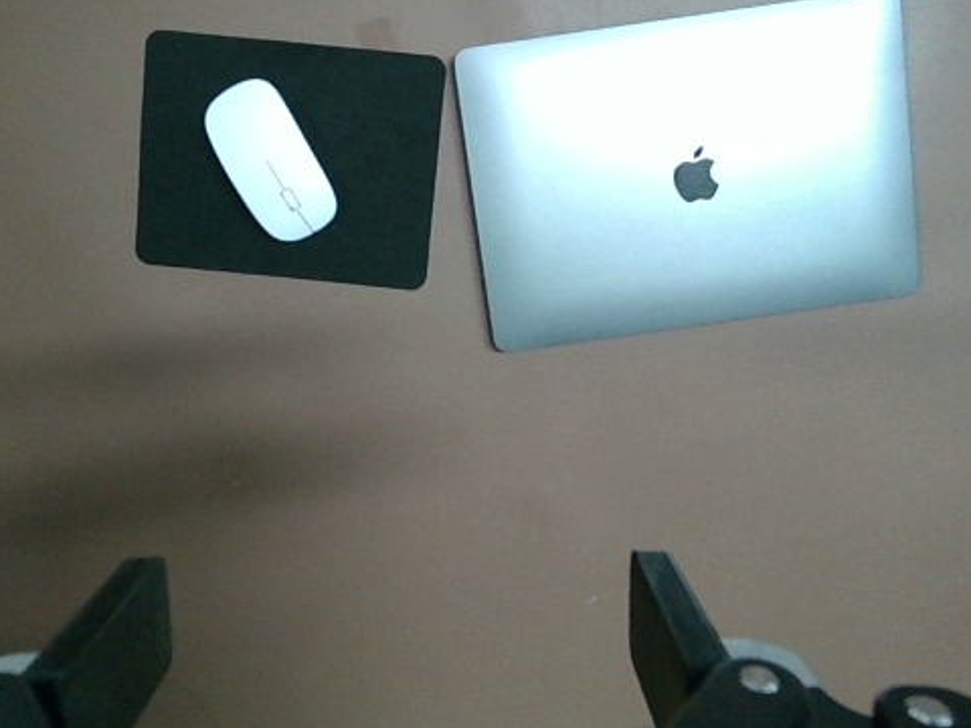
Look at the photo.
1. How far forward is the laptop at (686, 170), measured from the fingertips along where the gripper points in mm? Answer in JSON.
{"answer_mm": 385}
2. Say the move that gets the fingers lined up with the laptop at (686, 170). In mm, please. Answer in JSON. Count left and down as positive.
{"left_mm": -170, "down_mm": -101}
